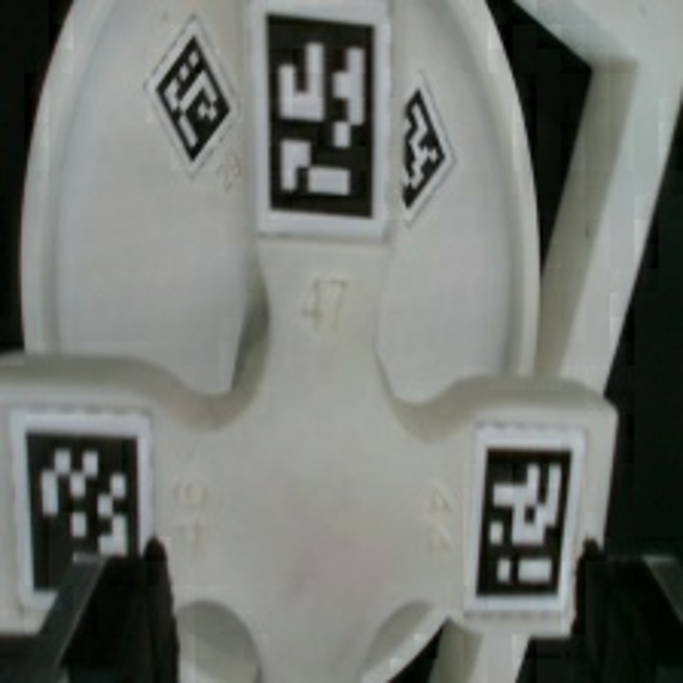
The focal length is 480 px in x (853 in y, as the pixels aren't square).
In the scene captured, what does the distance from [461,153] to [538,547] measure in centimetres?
11.8

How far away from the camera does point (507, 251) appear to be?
210mm

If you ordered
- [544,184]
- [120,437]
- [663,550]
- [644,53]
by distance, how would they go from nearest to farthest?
1. [120,437]
2. [644,53]
3. [544,184]
4. [663,550]

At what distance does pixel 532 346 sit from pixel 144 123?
16.6 cm

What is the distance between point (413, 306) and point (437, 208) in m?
0.026

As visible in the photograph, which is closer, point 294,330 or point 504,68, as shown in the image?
point 294,330

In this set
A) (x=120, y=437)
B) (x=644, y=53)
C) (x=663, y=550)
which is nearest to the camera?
(x=120, y=437)

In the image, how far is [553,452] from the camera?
0.107 metres

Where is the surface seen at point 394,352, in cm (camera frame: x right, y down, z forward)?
(2.1, 0.4, 21.2)

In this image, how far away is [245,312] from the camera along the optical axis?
0.200m

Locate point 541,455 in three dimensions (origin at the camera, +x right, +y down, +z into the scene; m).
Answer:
(0.043, 0.015, 0.106)

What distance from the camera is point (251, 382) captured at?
3.75 inches

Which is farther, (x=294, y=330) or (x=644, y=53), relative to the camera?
(x=644, y=53)

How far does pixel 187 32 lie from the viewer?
0.181m

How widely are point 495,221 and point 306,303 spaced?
0.138 metres

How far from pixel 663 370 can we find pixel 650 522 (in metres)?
0.046

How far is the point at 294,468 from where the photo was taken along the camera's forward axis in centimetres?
9.8

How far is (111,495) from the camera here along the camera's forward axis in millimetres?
85

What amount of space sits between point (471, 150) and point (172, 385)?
150mm

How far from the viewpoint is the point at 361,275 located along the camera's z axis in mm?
94

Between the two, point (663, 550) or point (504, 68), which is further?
point (663, 550)

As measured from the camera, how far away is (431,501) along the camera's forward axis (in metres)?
0.103

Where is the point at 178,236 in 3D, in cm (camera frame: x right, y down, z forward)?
(-6.7, -2.2, 19.2)
